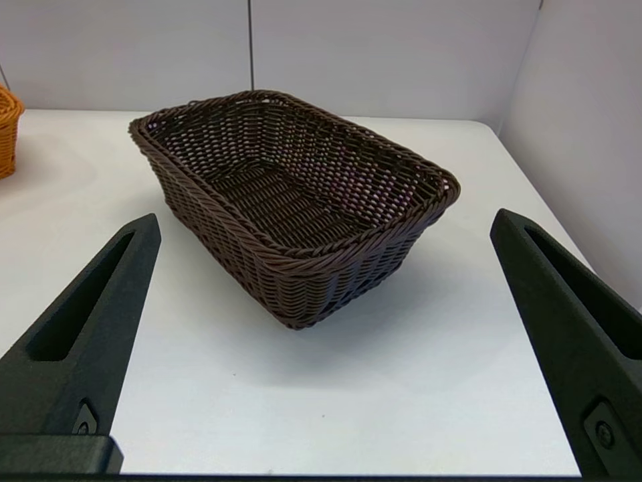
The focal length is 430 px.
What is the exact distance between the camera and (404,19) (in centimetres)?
57.0

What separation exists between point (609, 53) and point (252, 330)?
0.439m

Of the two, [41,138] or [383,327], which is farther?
[41,138]

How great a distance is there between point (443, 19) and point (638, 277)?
14.98 inches

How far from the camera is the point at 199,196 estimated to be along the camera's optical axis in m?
0.305

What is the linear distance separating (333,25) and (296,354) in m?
0.453

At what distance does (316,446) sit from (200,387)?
0.084m

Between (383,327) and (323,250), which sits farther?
(383,327)

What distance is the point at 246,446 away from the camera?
24.9 centimetres

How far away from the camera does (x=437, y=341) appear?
0.321 metres

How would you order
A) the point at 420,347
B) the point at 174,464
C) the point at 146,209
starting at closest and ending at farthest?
the point at 174,464, the point at 420,347, the point at 146,209

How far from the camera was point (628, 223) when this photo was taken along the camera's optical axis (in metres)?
0.417

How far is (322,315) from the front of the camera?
317mm

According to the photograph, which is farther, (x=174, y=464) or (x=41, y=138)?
(x=41, y=138)

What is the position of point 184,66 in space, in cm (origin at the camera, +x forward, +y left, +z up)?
(60.1, 19.6, 24.9)

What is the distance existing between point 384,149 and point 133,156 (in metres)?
0.325

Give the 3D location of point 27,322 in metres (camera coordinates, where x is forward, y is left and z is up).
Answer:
(0.311, 0.225, -0.062)

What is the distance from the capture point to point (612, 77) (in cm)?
44.5

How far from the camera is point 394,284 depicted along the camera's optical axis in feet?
1.201

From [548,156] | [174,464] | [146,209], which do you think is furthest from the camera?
[548,156]

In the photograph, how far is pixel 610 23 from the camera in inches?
17.73

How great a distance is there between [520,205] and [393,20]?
0.956 feet

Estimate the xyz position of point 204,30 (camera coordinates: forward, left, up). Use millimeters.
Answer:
(570, 157, 284)
